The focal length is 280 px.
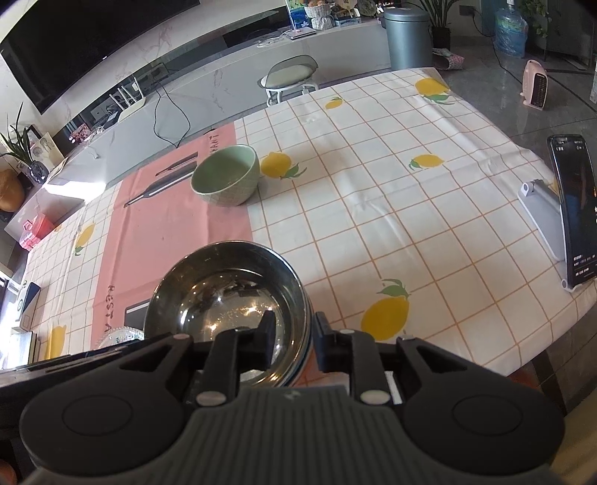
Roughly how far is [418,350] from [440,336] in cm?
16.7

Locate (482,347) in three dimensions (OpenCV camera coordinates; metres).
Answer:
(0.165, 0.084, 0.193)

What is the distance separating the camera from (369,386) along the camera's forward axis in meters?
0.060

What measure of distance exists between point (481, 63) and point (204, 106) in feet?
5.641

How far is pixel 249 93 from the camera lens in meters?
1.268

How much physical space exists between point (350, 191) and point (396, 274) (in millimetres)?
120

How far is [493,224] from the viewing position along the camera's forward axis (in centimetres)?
24.8

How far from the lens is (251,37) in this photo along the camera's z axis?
1.231 m

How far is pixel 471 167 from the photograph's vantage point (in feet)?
0.963

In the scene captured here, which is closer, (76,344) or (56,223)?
(76,344)

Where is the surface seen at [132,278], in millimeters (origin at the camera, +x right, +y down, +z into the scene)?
(-231, 39, 353)

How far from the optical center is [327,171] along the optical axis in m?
0.356

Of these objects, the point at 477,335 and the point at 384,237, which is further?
the point at 384,237

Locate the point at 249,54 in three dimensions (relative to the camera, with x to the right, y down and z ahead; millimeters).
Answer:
(-222, -987, 1137)

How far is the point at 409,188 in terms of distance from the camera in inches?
11.96

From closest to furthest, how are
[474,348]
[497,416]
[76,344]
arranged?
[497,416] < [474,348] < [76,344]

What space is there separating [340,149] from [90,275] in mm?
460

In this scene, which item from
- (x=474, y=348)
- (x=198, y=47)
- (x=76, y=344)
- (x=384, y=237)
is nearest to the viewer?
(x=474, y=348)

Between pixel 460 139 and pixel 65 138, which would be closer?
pixel 460 139

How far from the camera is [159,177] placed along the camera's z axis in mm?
475

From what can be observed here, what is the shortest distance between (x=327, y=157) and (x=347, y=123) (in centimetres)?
8.8

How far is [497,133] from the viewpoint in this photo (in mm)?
312

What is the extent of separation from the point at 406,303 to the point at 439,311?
0.033 meters
